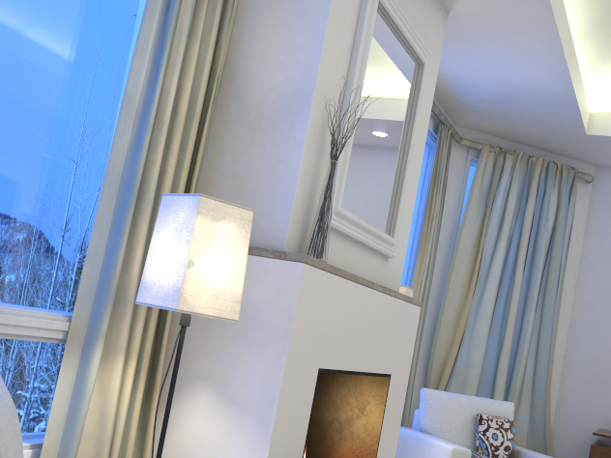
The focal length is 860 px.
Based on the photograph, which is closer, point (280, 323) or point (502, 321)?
point (280, 323)

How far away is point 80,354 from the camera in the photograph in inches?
95.6

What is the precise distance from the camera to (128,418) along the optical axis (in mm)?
2605

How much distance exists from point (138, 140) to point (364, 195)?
1.12m

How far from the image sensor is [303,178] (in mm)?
2843

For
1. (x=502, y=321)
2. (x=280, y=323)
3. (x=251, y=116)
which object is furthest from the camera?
(x=502, y=321)

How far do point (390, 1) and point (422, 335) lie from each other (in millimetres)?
3048

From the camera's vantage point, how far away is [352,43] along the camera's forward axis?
3.09 metres

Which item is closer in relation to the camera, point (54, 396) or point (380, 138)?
point (54, 396)

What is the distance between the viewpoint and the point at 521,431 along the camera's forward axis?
5994 mm

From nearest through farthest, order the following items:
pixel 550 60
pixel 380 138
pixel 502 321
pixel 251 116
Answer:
pixel 251 116 → pixel 380 138 → pixel 550 60 → pixel 502 321

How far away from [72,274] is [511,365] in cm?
416

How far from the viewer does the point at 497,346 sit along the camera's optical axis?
597cm

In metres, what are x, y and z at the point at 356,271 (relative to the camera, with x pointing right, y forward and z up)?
(0.20, 3.43, -0.17)

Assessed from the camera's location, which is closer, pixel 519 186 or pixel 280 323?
pixel 280 323

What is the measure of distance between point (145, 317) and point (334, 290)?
2.30 feet

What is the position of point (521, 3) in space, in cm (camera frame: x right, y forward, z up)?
(96, 386, 100)

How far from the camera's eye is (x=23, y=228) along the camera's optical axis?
233cm

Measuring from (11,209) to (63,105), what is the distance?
0.34 metres

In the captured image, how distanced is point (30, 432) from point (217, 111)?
1240 mm

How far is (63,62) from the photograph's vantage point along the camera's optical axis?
7.88ft

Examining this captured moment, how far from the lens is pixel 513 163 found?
607 centimetres

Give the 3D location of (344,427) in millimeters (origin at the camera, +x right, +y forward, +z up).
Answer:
(172, 3731, -874)
